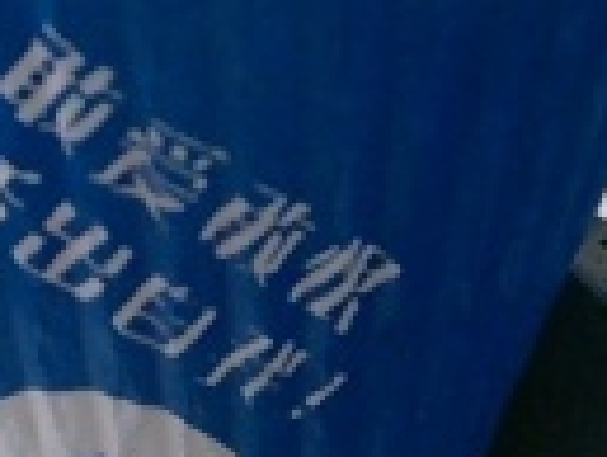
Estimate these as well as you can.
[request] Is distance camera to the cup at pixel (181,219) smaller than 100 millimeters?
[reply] Yes
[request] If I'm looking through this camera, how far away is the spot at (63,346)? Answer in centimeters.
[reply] 6.6 centimeters
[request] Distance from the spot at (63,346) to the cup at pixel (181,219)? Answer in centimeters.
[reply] 1.3 centimeters
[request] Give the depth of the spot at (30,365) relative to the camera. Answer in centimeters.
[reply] 6.7 centimeters
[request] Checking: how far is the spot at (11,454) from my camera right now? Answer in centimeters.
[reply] 7.1 centimeters
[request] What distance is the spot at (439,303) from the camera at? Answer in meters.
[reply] 0.071 meters
